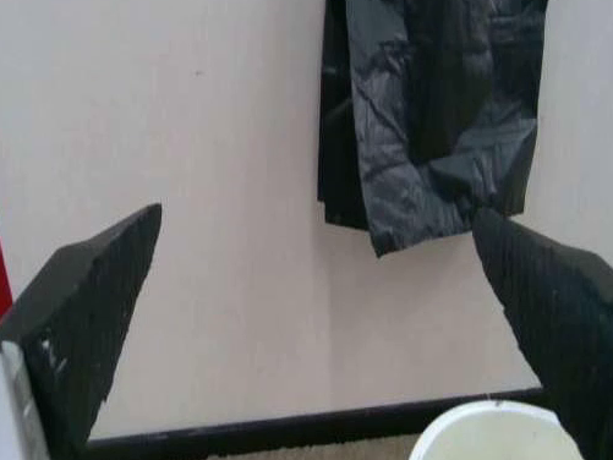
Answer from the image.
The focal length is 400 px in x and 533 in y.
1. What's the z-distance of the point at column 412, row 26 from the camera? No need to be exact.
44 cm
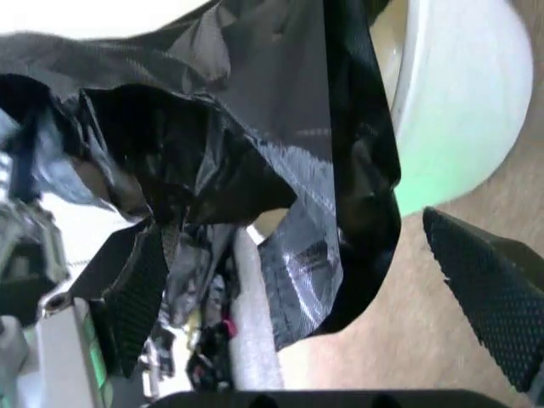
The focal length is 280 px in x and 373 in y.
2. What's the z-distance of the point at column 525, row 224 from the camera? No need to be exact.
31 cm
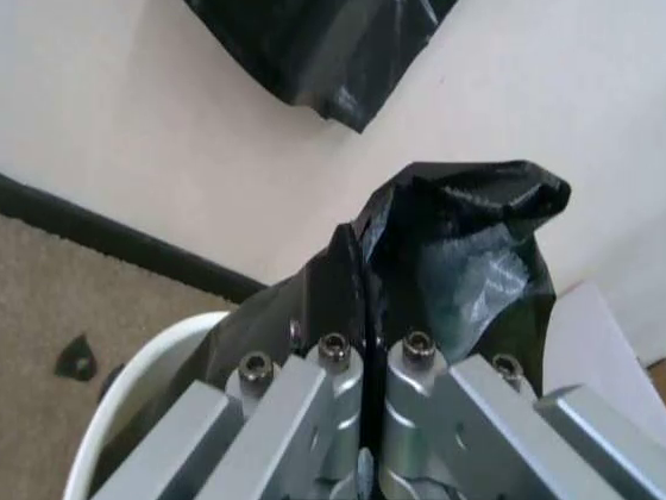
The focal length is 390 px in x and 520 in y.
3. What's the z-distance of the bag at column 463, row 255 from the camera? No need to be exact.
11 cm
